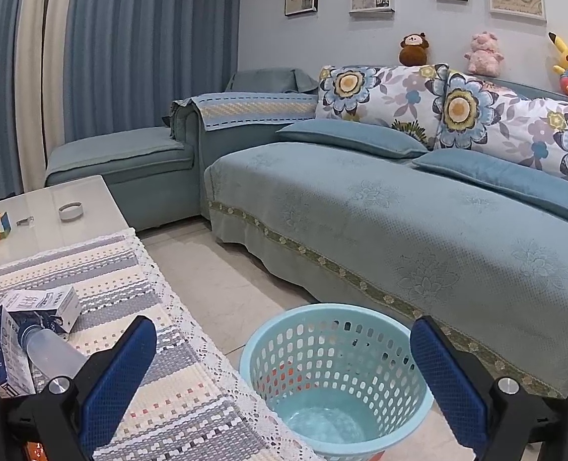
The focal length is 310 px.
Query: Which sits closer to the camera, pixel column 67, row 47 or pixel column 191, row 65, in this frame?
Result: pixel column 67, row 47
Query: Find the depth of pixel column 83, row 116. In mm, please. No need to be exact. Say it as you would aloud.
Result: one thousand seven hundred ninety-six millimetres
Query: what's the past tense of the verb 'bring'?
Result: brought
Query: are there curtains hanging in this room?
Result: yes, there are curtains hanging at the back left.
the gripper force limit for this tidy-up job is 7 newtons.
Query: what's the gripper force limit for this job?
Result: 7 newtons
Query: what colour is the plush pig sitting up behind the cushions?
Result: pink
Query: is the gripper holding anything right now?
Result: no, its fingers are open with nothing held between them.
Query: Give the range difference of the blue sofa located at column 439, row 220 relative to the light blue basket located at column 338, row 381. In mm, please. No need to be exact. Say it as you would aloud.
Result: ninety-four millimetres
